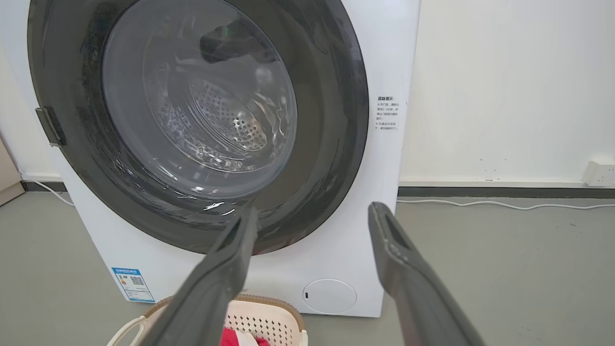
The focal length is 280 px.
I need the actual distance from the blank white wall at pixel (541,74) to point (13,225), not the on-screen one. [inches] 71.6in
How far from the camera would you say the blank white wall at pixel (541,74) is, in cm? 73.8cm
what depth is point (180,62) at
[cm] 40.2cm
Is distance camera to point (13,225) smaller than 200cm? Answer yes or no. yes
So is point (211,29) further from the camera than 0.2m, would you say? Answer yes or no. yes
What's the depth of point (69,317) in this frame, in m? 0.644m
